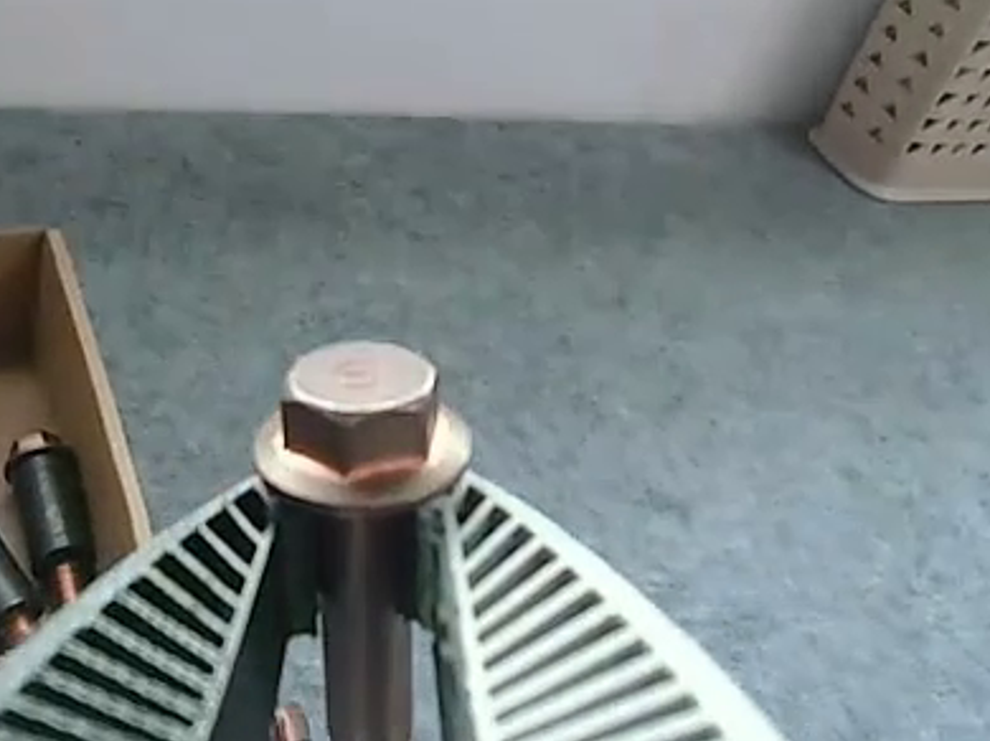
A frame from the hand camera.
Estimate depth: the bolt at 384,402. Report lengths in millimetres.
114

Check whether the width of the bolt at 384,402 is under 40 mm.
yes

